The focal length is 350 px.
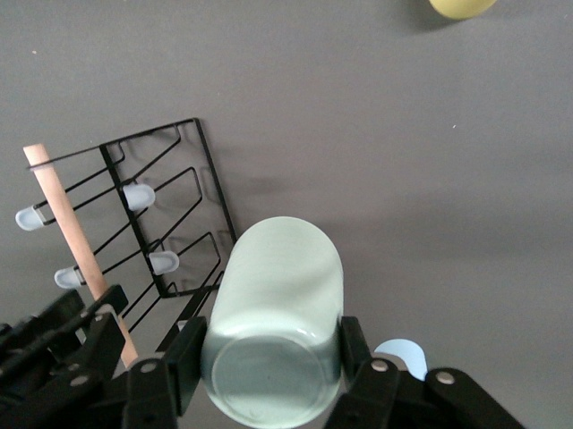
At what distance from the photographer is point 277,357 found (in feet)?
0.405

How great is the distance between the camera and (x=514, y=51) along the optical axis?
1.154 feet

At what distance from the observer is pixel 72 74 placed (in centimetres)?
40.1

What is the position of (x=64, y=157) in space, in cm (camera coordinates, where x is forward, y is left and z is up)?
(42.1, 27.6, 7.1)

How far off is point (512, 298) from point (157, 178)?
488 millimetres

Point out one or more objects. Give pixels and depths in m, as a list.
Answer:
- holder (152,224): 0.462 m
- mint green cup (279,318): 0.123 m

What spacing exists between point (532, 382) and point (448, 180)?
342 mm

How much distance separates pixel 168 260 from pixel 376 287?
0.281m

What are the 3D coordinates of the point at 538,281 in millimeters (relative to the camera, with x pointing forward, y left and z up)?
(441, -321, -84)

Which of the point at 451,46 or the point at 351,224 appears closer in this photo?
the point at 451,46

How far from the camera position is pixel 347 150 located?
40.4 cm

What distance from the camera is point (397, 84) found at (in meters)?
0.373

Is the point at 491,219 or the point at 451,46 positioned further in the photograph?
the point at 491,219

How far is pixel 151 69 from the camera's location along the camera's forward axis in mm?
391

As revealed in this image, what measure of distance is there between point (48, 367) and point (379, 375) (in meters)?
0.212

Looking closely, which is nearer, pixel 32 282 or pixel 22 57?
pixel 22 57

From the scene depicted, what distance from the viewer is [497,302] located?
0.458 m

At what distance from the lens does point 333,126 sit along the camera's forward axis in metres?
0.395
